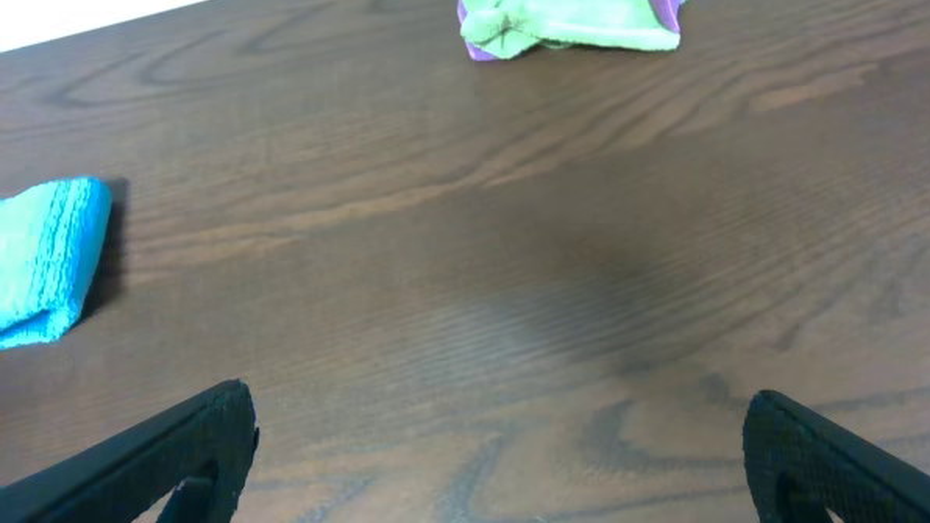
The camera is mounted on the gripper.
the cloth at <53, 217> along-axis offset from the jaw tips: 27 cm
sideways move to the cloth at <53, 217>: 33 cm to the left
